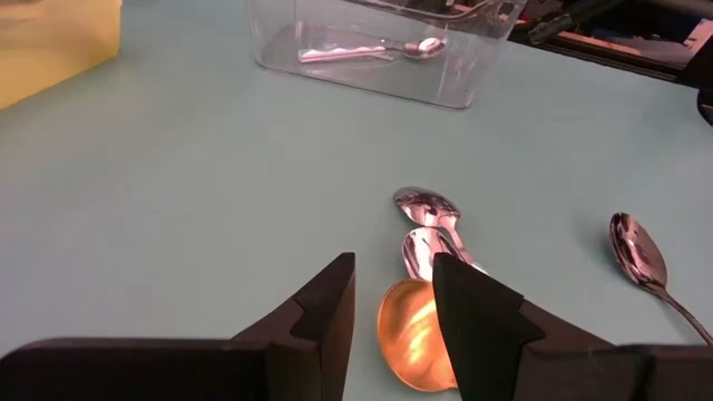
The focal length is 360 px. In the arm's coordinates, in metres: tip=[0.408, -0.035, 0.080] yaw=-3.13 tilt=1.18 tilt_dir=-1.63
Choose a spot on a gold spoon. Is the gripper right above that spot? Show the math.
Gold spoon: at (412, 334)
Spot straight below the gripper: (351, 377)
Offset right in the image ≈ 0.024 m
Offset up in the image ≈ 0.011 m
Image right, in the arm's axes = (cos(yaw), sin(yaw)) = (cos(-3.13), sin(-3.13)) = (-1.000, -0.012)
Image up, in the arm's axes = (-sin(yaw), cos(yaw)) = (0.012, -1.000)
Move = offset right × image right + offset up × image up = 0.024 × (-1.000, -0.012) + 0.011 × (0.012, -1.000) = (-0.024, -0.011) m
New position = tip + move = (0.408, -0.035) + (-0.024, -0.011) = (0.384, -0.046) m
Distance to move = √((-0.024)² + (-0.011)²) = 0.026 m
Lined up (within 0.02 m)? 0.026 ≥ 0.02, so no
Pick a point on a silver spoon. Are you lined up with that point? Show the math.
Silver spoon: at (368, 50)
Spot straight below the gripper: (351, 377)
Offset right in the image ≈ 0.006 m
Offset up in the image ≈ 0.313 m
Image right, in the arm's axes = (cos(yaw), sin(yaw)) = (cos(-3.13), sin(-3.13)) = (-1.000, -0.012)
Image up, in the arm's axes = (-sin(yaw), cos(yaw)) = (0.012, -1.000)
Move = offset right × image right + offset up × image up = 0.006 × (-1.000, -0.012) + 0.313 × (0.012, -1.000) = (-0.002, -0.313) m
New position = tip + move = (0.408, -0.035) + (-0.002, -0.313) = (0.406, -0.348) m
Distance to move = √((-0.002)² + (-0.313)²) = 0.313 m
Lined up (within 0.02 m)? 0.313 ≥ 0.02, so no
